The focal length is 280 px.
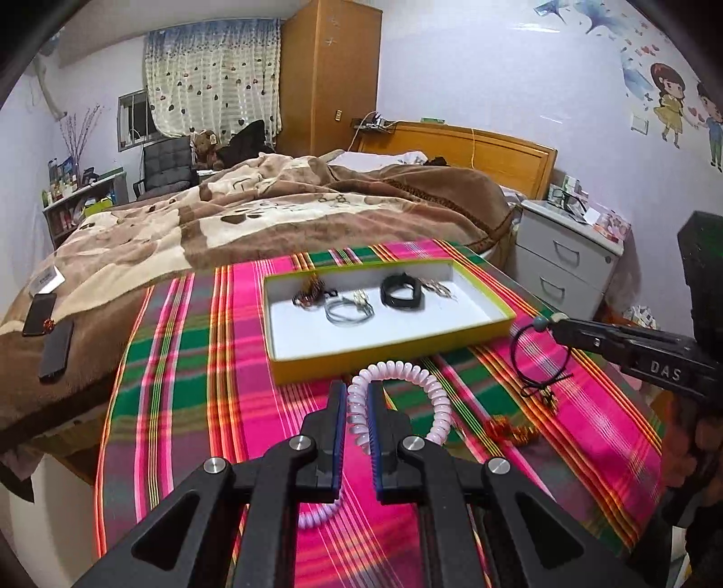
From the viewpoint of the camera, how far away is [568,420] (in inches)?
8.31

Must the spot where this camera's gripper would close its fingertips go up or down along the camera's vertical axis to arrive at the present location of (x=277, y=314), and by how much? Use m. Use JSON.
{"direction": "up", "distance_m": 0.037}

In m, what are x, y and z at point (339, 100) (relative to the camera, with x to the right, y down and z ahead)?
(-0.140, -1.595, 1.600)

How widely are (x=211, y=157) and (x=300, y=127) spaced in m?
0.796

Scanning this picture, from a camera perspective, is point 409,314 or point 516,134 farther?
point 516,134

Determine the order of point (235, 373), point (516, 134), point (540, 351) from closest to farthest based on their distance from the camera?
point (235, 373) < point (540, 351) < point (516, 134)

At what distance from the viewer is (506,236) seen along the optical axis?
860 mm

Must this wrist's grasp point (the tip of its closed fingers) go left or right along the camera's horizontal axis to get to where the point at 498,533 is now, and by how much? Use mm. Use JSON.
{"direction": "right", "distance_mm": 32}

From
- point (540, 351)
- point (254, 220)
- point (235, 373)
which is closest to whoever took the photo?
point (235, 373)

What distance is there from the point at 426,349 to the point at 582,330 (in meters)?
0.156

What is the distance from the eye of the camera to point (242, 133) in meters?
1.948

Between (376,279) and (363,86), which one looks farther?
(363,86)

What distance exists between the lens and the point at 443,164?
3.757 feet

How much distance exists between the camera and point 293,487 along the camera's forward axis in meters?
0.061

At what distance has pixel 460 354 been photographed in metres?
0.286

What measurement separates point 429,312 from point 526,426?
0.604ft

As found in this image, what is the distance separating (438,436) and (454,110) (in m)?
1.806

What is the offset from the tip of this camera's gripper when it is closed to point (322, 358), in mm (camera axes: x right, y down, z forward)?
(-31, 2, 103)

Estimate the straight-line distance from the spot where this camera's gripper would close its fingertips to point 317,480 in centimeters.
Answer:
6.6

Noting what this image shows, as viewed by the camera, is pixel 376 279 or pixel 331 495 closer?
pixel 331 495

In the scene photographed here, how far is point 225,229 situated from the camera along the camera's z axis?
27.00 inches

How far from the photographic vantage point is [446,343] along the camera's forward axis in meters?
0.277

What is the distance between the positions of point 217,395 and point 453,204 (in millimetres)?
949

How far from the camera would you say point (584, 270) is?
0.686 m

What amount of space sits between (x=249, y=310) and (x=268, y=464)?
0.289 meters

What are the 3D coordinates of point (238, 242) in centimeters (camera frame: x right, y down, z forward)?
(-30.0, -18.4, 63.2)

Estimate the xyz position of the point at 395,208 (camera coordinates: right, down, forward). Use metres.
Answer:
(0.133, -0.391, 0.950)
